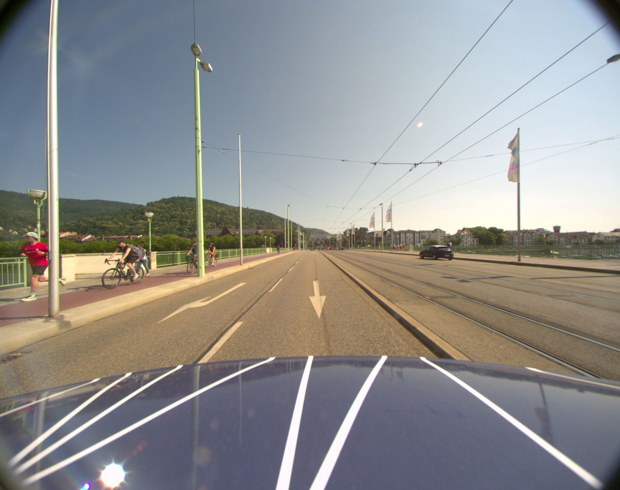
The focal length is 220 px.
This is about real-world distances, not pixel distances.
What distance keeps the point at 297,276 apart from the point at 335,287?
13.0ft

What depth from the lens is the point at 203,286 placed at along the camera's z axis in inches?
377

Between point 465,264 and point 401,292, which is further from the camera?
point 465,264

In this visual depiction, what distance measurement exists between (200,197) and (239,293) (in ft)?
17.9

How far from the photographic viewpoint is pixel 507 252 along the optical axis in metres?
22.5

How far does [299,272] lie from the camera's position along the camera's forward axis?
13.7m

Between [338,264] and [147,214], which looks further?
[338,264]

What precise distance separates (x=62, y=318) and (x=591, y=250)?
28.0 meters

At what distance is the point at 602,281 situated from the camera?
904cm

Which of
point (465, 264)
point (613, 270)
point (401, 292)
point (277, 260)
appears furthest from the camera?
point (277, 260)

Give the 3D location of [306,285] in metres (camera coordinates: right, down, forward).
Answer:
(-0.21, 1.59, 9.13)

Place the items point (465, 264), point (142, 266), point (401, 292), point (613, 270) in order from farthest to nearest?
point (465, 264) > point (613, 270) > point (142, 266) > point (401, 292)

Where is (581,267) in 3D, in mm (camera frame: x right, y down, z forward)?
(15678, 1144, 12613)

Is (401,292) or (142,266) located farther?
(142,266)

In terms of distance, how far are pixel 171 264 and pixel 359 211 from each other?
1793 cm

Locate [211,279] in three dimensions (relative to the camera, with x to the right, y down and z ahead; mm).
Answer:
(-4845, 1533, 10604)

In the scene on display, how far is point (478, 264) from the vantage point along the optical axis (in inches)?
668

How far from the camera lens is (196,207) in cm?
1038

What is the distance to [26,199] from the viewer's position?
24.8 feet

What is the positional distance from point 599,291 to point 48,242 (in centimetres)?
1511

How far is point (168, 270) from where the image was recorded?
45.0 ft

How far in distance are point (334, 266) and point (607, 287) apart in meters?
12.3

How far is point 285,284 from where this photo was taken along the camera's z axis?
9.60 meters
